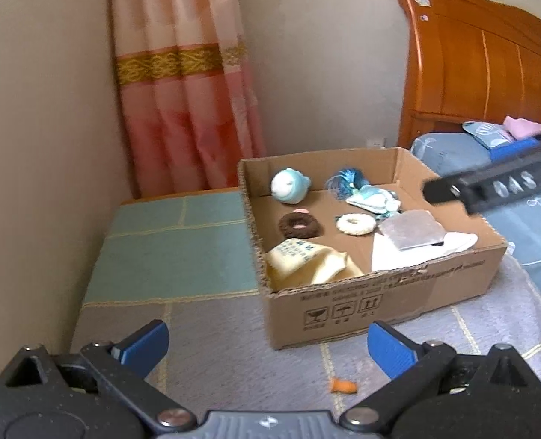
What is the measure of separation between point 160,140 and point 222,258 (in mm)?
425

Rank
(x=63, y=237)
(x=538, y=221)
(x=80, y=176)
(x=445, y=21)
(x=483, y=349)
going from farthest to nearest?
1. (x=445, y=21)
2. (x=538, y=221)
3. (x=80, y=176)
4. (x=63, y=237)
5. (x=483, y=349)

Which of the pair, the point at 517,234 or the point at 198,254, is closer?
the point at 198,254

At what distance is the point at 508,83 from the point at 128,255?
4.908 ft

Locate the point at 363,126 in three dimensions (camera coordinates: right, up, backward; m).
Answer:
(0.374, 0.382, -1.221)

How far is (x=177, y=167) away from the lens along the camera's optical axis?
0.712 m

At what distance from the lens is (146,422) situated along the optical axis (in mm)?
55

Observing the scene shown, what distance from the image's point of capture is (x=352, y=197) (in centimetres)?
43.2

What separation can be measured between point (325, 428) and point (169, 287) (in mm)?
309

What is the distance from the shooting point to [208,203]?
469 millimetres

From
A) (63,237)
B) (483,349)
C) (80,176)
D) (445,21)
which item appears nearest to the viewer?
(483,349)

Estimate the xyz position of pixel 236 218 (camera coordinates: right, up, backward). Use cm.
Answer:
(-4.6, 0.2, -43.8)

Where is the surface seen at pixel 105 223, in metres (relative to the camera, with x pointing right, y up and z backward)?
(-0.274, -0.002, -0.480)

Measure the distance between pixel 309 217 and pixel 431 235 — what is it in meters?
0.152

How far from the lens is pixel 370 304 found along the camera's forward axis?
0.834ft

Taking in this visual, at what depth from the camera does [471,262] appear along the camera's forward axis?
25.5 cm

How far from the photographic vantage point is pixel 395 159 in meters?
0.471

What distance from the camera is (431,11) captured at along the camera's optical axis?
34.13 inches

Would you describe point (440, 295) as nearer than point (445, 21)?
Yes

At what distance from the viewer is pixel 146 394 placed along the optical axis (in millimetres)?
64

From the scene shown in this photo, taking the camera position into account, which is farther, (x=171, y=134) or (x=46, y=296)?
(x=171, y=134)

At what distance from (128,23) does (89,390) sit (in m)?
0.701

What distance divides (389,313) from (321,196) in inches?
8.94
